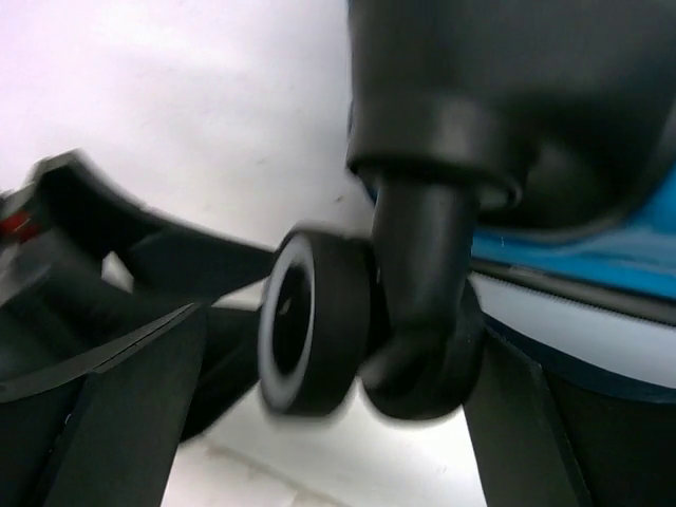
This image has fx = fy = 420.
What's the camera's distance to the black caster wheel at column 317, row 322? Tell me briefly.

From the lens, the black caster wheel at column 317, row 322 is about 108 mm away.

